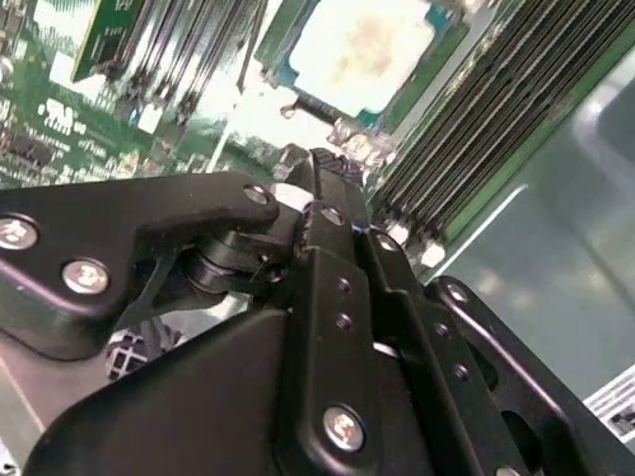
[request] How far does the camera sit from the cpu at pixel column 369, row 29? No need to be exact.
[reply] 18 cm
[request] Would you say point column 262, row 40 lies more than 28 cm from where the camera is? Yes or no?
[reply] no
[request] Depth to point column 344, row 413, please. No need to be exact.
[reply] 7 cm
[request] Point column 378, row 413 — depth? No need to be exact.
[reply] 7 cm
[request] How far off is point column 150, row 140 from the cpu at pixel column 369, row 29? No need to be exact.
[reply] 10 cm
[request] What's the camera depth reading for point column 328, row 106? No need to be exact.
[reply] 20 cm
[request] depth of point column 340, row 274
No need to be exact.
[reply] 10 cm
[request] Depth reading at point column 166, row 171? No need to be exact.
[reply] 22 cm
